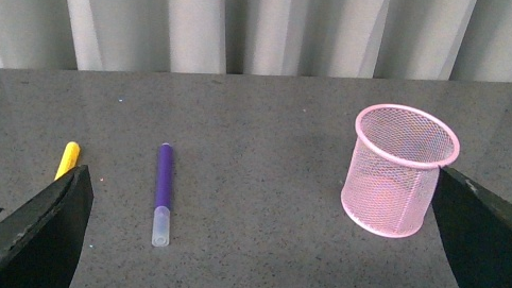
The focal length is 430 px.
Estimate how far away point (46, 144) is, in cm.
50.5
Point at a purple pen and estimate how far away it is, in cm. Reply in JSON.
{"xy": [164, 193], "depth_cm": 42.6}
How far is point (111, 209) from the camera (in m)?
0.419
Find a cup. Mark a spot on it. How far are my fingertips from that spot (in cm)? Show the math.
Where the fingertips would meet: at (256, 183), depth ≈ 10.2 cm
Cup: at (399, 169), depth ≈ 35.5 cm
Forward = object depth - fingertip depth = 35.5 - 10.2 = 25.3 cm
Right of the fingertips ≈ 14.3 cm
Down from the fingertips ≈ 4.2 cm
Distance = sqrt(forward^2 + right^2 + down^2) = sqrt(25.3^2 + 14.3^2 + 4.2^2) = 29.4 cm
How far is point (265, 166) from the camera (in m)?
0.483
